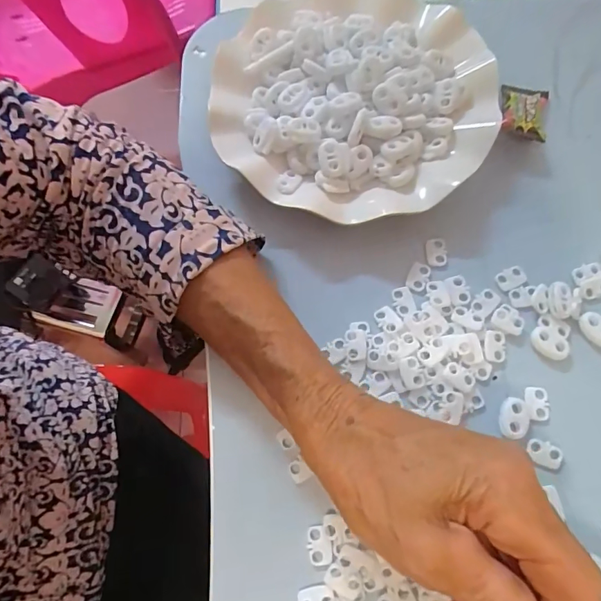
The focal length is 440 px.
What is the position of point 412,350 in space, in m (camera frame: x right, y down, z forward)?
(0.064, 0.029, 0.255)

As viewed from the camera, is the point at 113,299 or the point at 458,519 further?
the point at 113,299

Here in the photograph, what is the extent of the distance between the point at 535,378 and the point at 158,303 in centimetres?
21.5

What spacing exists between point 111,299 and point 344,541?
746 millimetres

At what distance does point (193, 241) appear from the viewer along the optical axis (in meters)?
0.229

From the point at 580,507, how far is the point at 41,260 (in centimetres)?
85.4

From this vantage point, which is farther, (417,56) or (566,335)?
(417,56)

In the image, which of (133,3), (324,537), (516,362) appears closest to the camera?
(324,537)

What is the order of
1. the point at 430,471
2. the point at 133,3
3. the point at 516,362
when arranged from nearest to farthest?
1. the point at 430,471
2. the point at 516,362
3. the point at 133,3

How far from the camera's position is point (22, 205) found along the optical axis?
0.744 ft

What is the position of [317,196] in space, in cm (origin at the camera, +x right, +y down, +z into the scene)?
(1.0, -6.3, 27.1)

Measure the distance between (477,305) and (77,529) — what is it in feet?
1.003

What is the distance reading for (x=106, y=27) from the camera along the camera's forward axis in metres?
0.708

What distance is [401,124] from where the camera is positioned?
0.280 m

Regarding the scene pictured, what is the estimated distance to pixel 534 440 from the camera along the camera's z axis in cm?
24.0

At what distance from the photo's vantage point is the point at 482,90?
29.2 centimetres

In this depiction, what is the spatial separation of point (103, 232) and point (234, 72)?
0.142 m

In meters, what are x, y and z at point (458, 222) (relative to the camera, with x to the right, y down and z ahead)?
(0.100, -0.049, 0.280)

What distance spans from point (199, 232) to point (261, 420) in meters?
0.108

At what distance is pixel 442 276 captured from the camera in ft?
0.898

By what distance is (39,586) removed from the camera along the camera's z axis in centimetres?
29.5

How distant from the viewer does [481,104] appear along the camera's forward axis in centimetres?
29.2

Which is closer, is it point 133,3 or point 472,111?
point 472,111
